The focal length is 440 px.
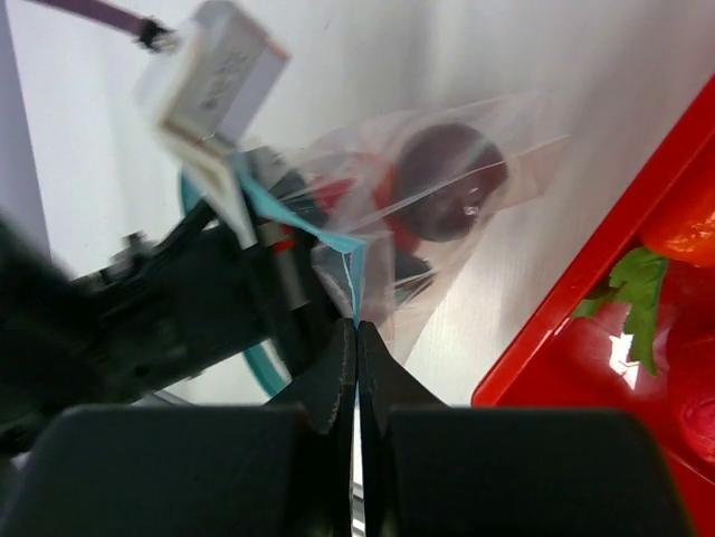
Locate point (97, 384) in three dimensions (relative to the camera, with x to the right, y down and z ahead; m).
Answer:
(-0.097, 0.041, 0.160)

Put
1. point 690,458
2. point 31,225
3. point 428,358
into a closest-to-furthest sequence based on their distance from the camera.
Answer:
point 690,458 < point 428,358 < point 31,225

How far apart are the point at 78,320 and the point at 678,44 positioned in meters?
0.300

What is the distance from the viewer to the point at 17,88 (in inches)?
22.26

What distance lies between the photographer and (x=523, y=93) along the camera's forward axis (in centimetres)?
26.2

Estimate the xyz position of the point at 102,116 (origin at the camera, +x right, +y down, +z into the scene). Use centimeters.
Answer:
(-28.4, -17.1, 47.3)

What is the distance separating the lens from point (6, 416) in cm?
14.6

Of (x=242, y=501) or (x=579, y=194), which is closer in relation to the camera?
(x=242, y=501)

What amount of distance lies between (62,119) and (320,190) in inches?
19.74

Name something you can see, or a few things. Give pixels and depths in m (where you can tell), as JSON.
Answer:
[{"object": "light blue zipper", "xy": [299, 222], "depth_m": 0.159}, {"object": "purple fruit", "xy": [450, 184]}]

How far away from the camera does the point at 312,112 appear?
338mm

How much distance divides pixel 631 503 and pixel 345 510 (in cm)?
4.8

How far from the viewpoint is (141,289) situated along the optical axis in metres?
0.165

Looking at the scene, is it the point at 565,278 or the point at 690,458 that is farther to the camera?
the point at 690,458

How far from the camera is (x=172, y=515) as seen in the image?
0.029 metres

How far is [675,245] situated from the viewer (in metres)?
0.207

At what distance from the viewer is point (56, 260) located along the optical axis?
604 millimetres

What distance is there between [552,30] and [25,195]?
2.236ft
